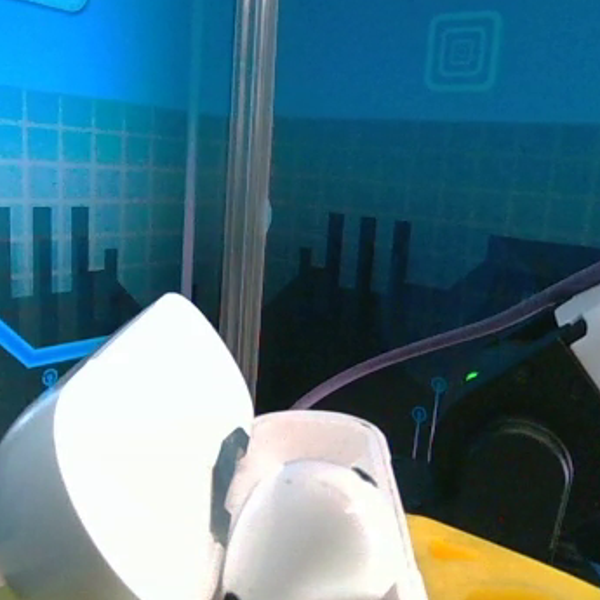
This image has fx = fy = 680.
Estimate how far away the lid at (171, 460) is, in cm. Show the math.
Actual size: about 2.5 cm
Edge pixels: (95, 355), (225, 536)
Size in the image = sqrt((225 - 95)^2 + (536 - 355)^2) = 223 px
Distance from the camera = focal length * actual size / size in the image = 680 * 2.5 / 223 = 7.6 cm
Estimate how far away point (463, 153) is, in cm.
68.6
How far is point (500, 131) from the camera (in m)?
0.661
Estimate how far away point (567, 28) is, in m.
0.615
